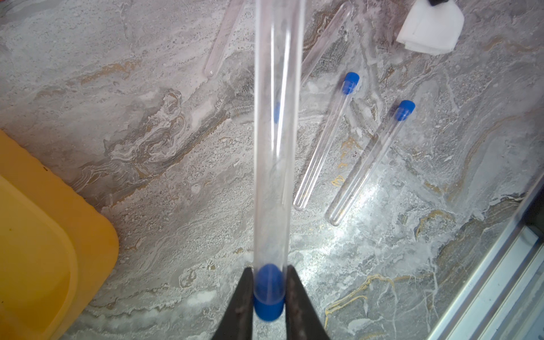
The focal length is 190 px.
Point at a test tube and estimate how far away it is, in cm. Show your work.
Location: (350, 190)
Edges: (330, 222), (408, 100)
Size in the image = √((408 − 330)² + (222 − 100)²) = 145 px
True size ≈ 16.0 cm
Depth = focal length × true size ÷ size in the image = 190 × 16.0 ÷ 145 = 21.0 cm
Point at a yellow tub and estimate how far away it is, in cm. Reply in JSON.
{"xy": [51, 266], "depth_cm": 20.6}
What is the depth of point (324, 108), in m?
0.23
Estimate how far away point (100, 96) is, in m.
0.22
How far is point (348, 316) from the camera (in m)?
0.22
